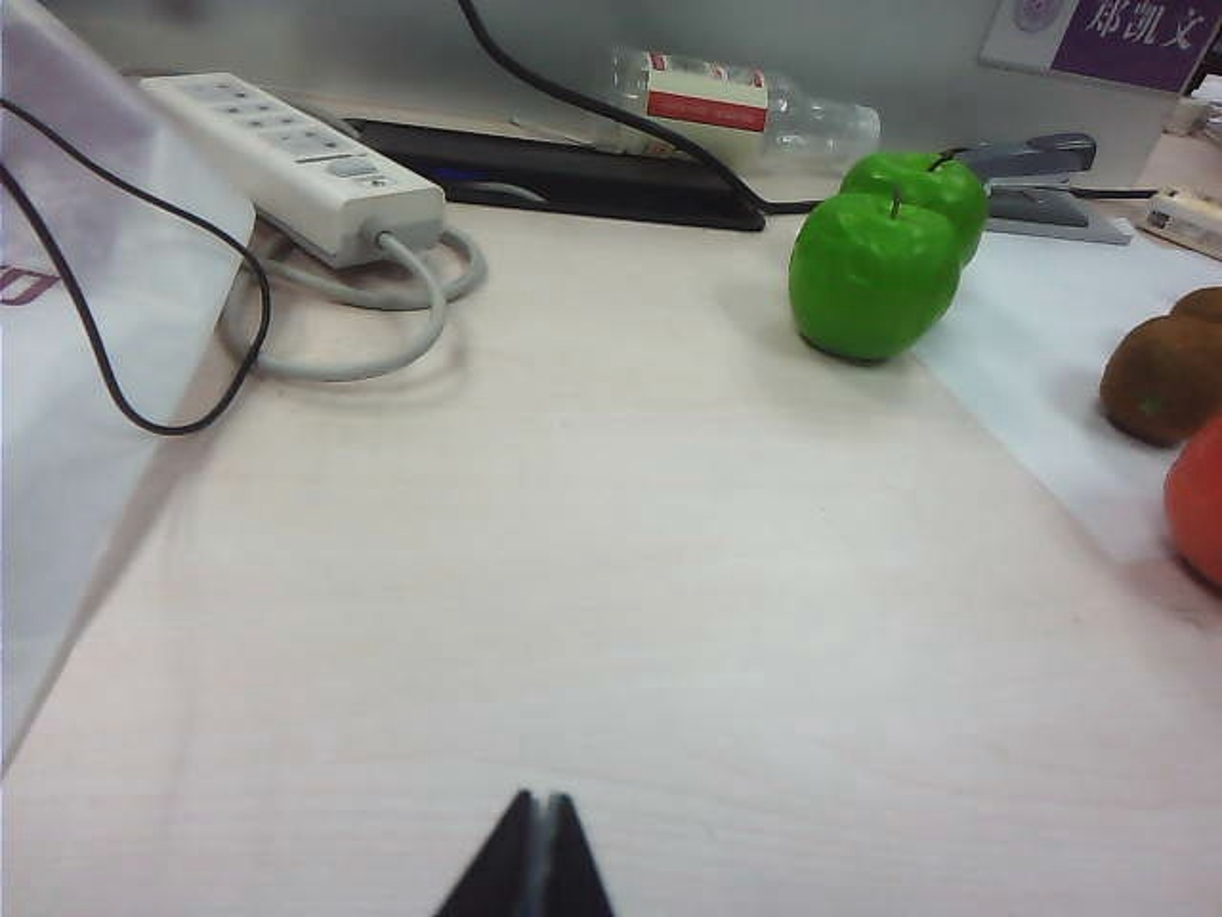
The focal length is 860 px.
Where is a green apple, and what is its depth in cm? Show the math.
Location: (875, 258)
Edges: (845, 355), (898, 198)
Size in pixels = sqrt((898 - 845)^2 + (355 - 198)^2) = 166 px
Physical size: about 7.8 cm
Depth = focal length * physical size / size in pixels = 860 * 7.8 / 166 = 40.4 cm
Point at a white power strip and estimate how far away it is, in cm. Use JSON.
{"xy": [312, 180], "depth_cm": 38.7}
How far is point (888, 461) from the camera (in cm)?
36.8
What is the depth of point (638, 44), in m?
0.606
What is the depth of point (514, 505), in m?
0.307
